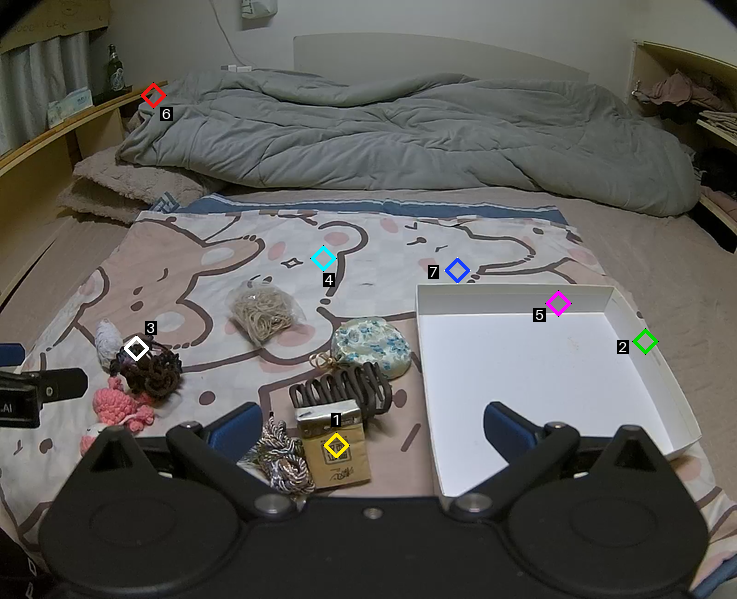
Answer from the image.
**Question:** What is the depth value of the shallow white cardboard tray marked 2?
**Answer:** 0.36 m

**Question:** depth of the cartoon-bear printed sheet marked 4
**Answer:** 0.54 m

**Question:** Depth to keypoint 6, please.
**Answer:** 0.71 m

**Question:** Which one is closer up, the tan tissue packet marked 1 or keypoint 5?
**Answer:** the tan tissue packet marked 1

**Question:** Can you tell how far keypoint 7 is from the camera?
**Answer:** 0.53 m

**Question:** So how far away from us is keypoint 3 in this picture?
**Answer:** 0.33 m

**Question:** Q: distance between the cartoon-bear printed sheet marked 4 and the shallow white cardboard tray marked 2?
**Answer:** 0.50 m

